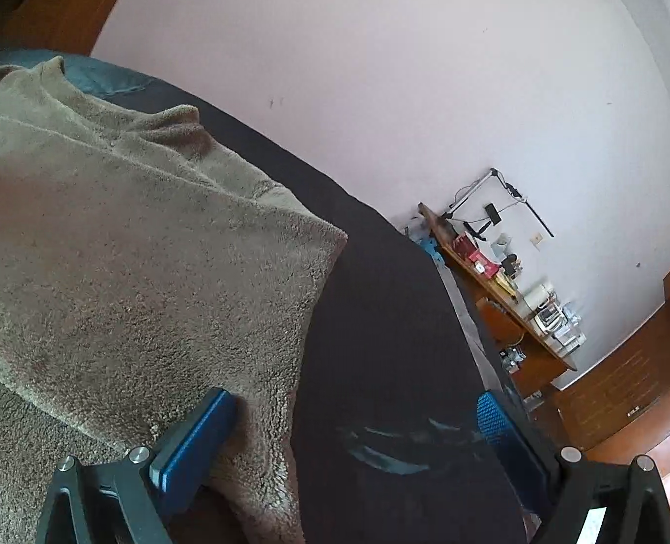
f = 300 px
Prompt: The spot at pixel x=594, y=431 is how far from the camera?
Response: Close to 78.5 inches.

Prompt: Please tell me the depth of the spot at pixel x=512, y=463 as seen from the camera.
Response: Roughly 2.6 inches.

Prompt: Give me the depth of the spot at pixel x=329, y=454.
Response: Somewhere near 5.0 inches.

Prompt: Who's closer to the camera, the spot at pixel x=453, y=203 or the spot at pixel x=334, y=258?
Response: The closer one is the spot at pixel x=334, y=258.

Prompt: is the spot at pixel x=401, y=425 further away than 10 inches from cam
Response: No.

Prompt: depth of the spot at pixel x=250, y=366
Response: About 4.8 inches.

